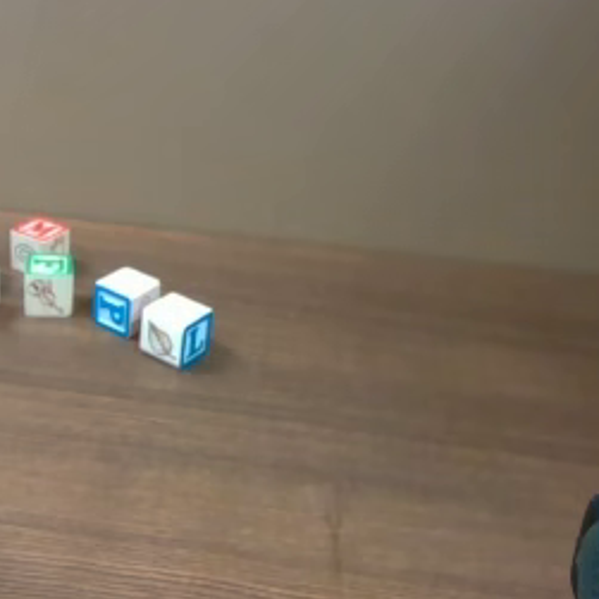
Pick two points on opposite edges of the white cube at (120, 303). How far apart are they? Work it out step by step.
Actual size ≈ 4.0 cm
Opposite edges: (108, 327), (137, 270)
Apparent size = √((137 - 108)² + (327 - 270)²) = 64 px
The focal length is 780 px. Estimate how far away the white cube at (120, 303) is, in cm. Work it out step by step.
Depth = focal length · actual size / apparent size = 780 · 4.0 / 64 = 48.8 cm
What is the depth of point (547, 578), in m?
0.337
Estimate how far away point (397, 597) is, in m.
0.320
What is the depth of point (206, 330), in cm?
46.1
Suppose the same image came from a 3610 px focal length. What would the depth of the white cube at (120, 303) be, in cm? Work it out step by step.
Depth = focal length · actual size / apparent size = 3610 · 4.0 / 64 = 225.6 cm
